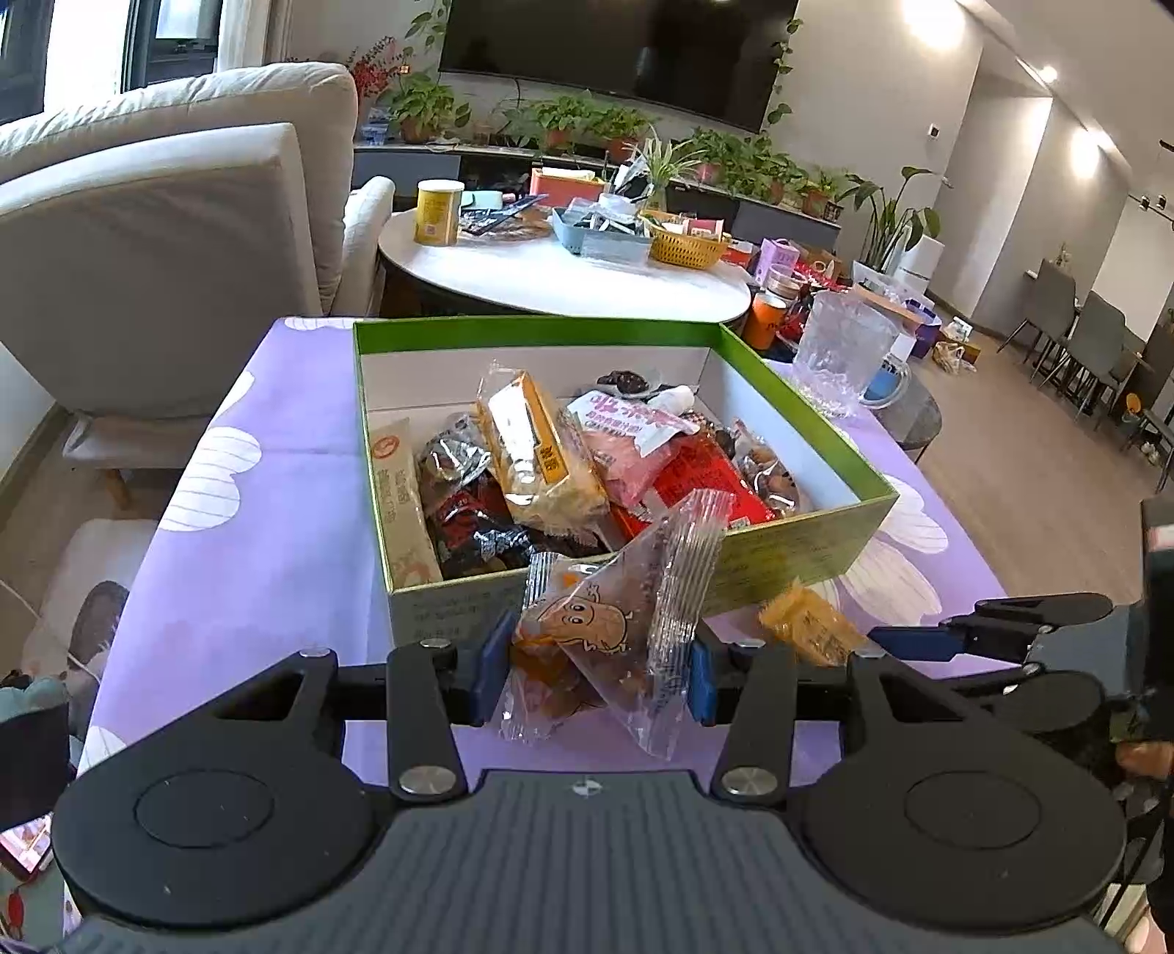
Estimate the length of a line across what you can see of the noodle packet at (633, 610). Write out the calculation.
Real size ≈ 3.8 cm
Edges: (547, 590), (695, 625)
Size in pixels = sqrt((695 - 547)^2 + (625 - 590)^2) = 152 px
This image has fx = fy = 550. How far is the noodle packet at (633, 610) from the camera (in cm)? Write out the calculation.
Distance = focal length * real size / size in pixels = 550 * 3.8 / 152 = 13.8 cm
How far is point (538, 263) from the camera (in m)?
0.90
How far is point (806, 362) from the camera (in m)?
0.47
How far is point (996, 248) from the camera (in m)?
2.94
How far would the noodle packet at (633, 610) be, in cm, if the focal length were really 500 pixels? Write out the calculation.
Distance = focal length * real size / size in pixels = 500 * 3.8 / 152 = 12.5 cm
